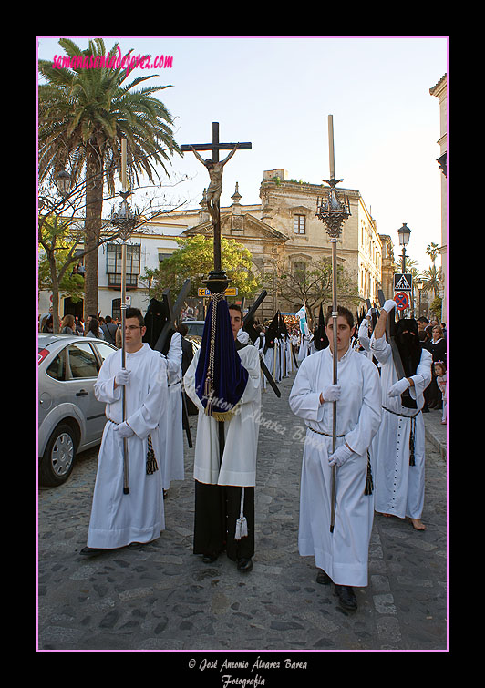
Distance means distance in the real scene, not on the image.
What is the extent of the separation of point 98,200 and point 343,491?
10.5 m

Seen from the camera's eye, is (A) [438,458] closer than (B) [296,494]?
No

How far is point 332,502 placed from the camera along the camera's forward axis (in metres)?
3.86

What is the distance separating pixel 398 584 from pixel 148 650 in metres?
1.98

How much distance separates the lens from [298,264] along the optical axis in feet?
171

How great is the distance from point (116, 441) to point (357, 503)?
6.93 feet

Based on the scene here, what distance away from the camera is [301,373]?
421cm

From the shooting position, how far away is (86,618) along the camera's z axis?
361cm

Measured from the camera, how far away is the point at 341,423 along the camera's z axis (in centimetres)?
395

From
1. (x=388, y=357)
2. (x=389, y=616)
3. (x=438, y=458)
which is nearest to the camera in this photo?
(x=389, y=616)

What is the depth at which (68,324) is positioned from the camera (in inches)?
488

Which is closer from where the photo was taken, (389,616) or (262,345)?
(389,616)

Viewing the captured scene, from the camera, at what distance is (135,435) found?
477 centimetres

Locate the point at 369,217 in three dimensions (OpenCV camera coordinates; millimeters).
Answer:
(15234, -15179, 66062)

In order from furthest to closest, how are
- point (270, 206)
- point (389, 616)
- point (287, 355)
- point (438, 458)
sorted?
point (270, 206), point (287, 355), point (438, 458), point (389, 616)

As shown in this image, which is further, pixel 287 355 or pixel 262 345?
pixel 287 355

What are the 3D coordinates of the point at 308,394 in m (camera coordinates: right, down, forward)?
(0.49, 0.37, 4.09)

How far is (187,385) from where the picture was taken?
4590 mm

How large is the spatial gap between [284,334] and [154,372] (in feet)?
55.6

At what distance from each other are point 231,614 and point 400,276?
12.1 meters

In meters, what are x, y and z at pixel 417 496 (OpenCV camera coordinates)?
(1.72, 1.50, 5.42)

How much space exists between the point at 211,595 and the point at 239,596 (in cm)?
20

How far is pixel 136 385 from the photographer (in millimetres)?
4887
